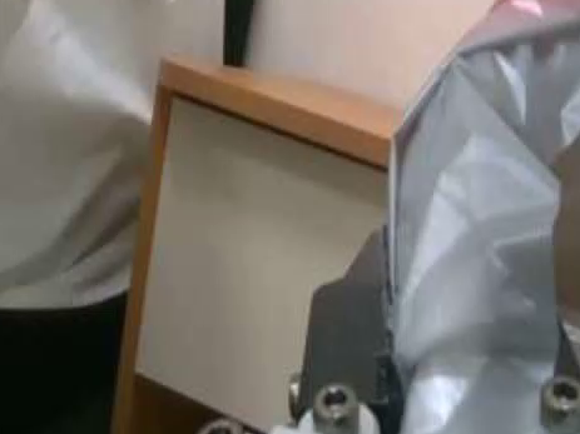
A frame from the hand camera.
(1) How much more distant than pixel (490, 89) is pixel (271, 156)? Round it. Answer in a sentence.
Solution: The gap is 11in.
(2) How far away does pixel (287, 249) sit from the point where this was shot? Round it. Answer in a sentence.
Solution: It's 15in away.
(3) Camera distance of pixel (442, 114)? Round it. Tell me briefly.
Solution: Close to 5in.
